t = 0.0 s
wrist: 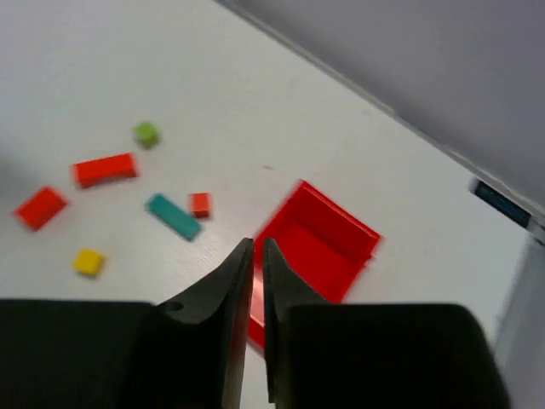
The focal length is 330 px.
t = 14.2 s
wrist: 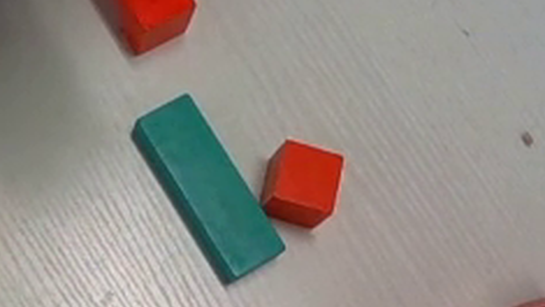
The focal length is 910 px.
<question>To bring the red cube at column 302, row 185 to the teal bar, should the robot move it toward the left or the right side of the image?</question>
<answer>left</answer>
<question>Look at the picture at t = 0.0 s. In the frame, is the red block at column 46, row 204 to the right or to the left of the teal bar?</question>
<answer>left</answer>
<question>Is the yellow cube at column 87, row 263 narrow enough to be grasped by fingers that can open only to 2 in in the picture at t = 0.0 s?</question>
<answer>Yep</answer>
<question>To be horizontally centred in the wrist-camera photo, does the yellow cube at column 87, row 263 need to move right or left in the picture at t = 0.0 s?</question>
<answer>right</answer>
